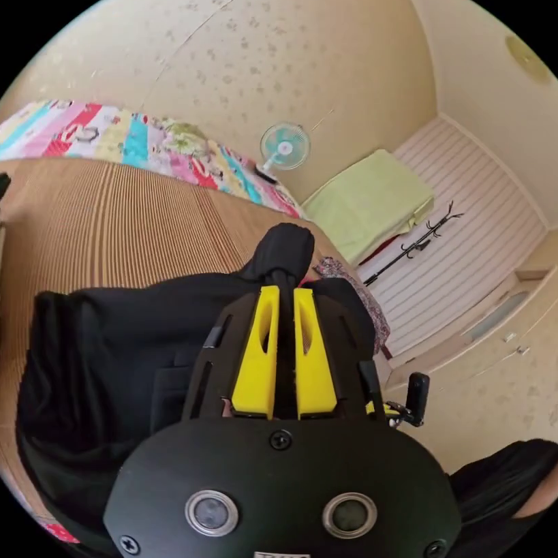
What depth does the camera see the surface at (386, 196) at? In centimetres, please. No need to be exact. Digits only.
208
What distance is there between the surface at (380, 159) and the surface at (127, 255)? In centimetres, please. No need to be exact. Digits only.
293
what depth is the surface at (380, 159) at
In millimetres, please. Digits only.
2123
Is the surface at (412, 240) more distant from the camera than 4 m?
No
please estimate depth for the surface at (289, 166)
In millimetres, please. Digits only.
1518
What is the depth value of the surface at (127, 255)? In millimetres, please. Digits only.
364
